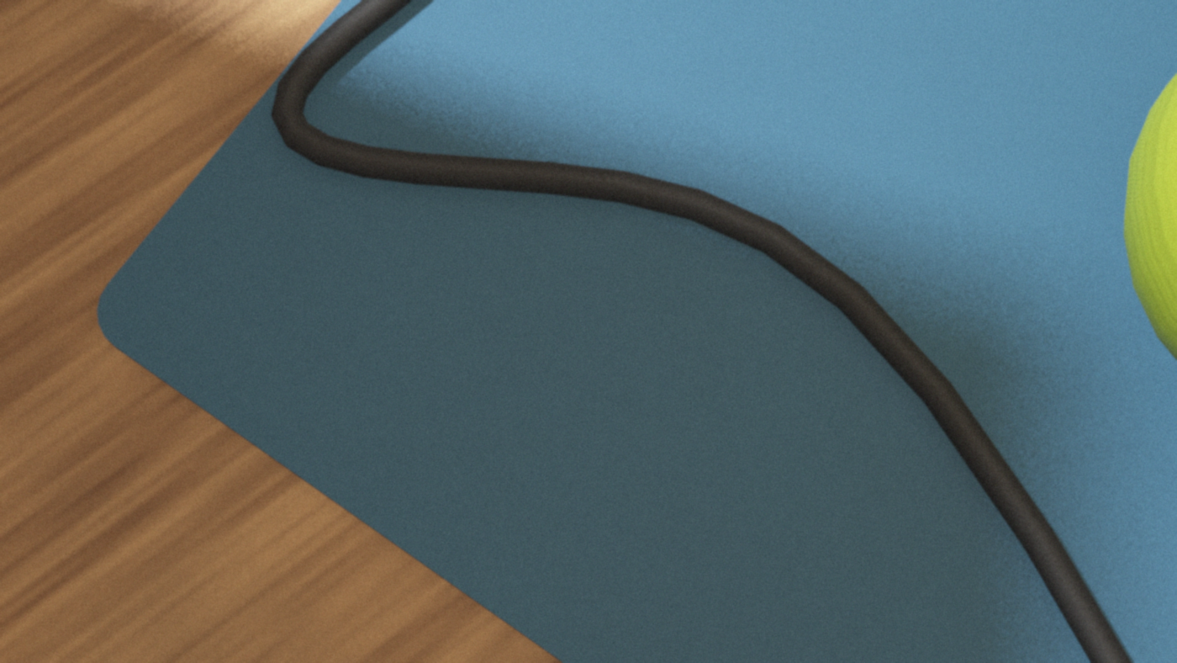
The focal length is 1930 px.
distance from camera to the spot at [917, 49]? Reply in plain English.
0.377 m or so.
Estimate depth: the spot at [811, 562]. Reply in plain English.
It's roughly 0.345 m from the lens.
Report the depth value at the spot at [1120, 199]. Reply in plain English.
Maybe 0.367 m.
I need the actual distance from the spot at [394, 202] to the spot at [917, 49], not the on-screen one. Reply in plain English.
Roughly 0.106 m.
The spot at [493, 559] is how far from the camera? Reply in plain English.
Somewhere near 0.345 m.
